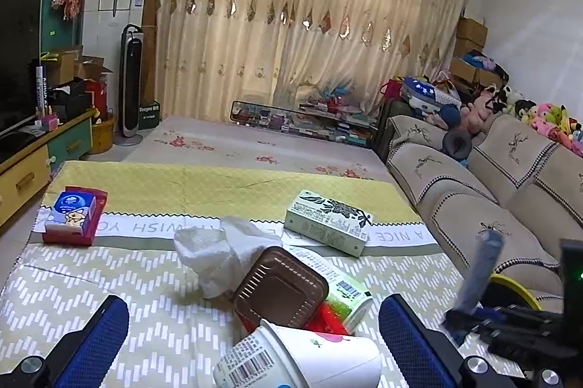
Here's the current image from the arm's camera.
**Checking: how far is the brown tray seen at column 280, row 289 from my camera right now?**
I'd say 24.3cm.

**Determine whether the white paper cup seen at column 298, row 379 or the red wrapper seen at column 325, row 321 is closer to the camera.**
The white paper cup is in front.

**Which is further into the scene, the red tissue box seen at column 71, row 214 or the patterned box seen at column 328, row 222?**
Probably the patterned box.

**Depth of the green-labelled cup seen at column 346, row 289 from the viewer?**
Looks like 27.6cm.

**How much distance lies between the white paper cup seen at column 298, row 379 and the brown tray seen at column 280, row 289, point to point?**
Close to 8.4cm.

